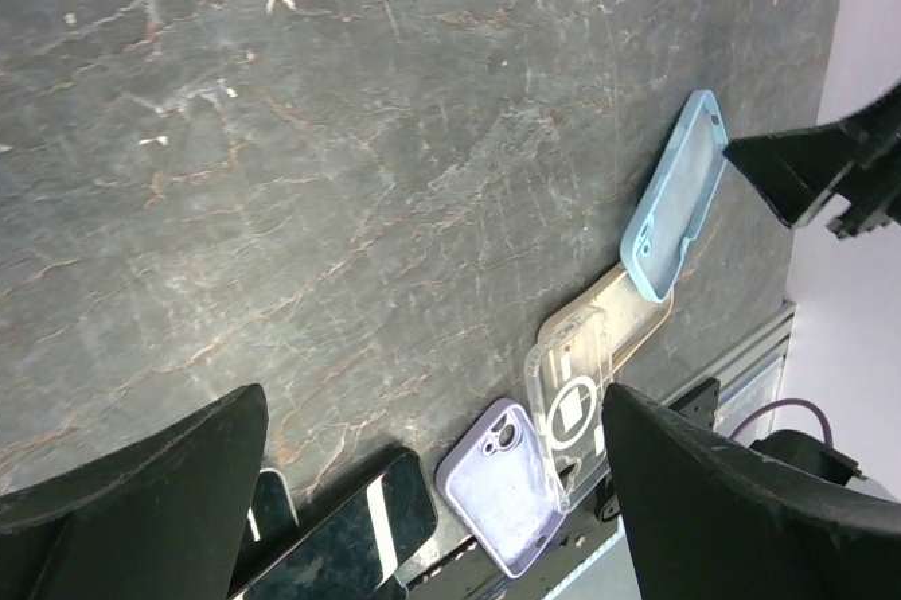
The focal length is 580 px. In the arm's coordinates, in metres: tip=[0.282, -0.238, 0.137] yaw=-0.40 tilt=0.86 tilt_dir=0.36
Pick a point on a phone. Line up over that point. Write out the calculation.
Phone: at (315, 585)
Spot straight below the gripper: (237, 294)
Error right in the image ≈ 0.017 m
Error up in the image ≈ -0.157 m
Image right, in the arm's axes = (cos(yaw), sin(yaw)) = (cos(-0.40), sin(-0.40)) = (0.921, -0.389)
Image up, in the arm's axes = (-sin(yaw), cos(yaw)) = (0.389, 0.921)
Move = error right * image right + error up * image up = 0.017 * (0.921, -0.389) + (-0.157) * (0.389, 0.921) = (-0.045, -0.151) m
Target = tip + move = (0.282, -0.238) + (-0.045, -0.151) = (0.237, -0.389) m
Length of the move = sqrt((-0.045)^2 + (-0.151)^2) = 0.158 m
Lined up before the move (within 0.02 m)? 0.158 >= 0.02, so no
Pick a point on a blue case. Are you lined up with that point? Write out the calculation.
Blue case: at (663, 229)
Spot straight below the gripper: (237, 294)
Error right in the image ≈ 0.315 m
Error up in the image ≈ -0.008 m (as if seen from straight overhead; perspective puts the point's pixel above the landing spot)
Image right, in the arm's axes = (cos(yaw), sin(yaw)) = (cos(-0.40), sin(-0.40)) = (0.921, -0.389)
Image up, in the arm's axes = (-sin(yaw), cos(yaw)) = (0.389, 0.921)
Move = error right * image right + error up * image up = 0.315 * (0.921, -0.389) + (-0.008) * (0.389, 0.921) = (0.287, -0.130) m
Target = tip + move = (0.282, -0.238) + (0.287, -0.130) = (0.569, -0.368) m
Length of the move = sqrt(0.287^2 + (-0.130)^2) = 0.315 m
Lined up (within 0.02 m)? 0.315 >= 0.02, so no
